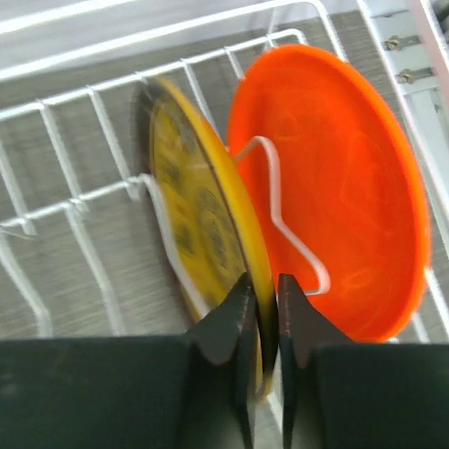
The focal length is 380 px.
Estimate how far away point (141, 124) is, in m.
0.195
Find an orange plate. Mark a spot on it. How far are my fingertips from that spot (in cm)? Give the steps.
Where the fingertips would meet: at (268, 280), depth ≈ 14.9 cm
Orange plate: at (353, 202), depth ≈ 16.6 cm
Forward = object depth - fingertip depth = 16.6 - 14.9 = 1.7 cm
Right of the fingertips ≈ 3.7 cm
Down from the fingertips ≈ -3.2 cm
Straight-line distance = sqrt(forward^2 + right^2 + down^2) = sqrt(1.7^2 + 3.7^2 + (-3.2)^2) = 5.2 cm
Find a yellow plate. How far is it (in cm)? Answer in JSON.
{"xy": [219, 239], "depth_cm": 17.5}
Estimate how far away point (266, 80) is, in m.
0.181
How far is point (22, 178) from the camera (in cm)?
23.3
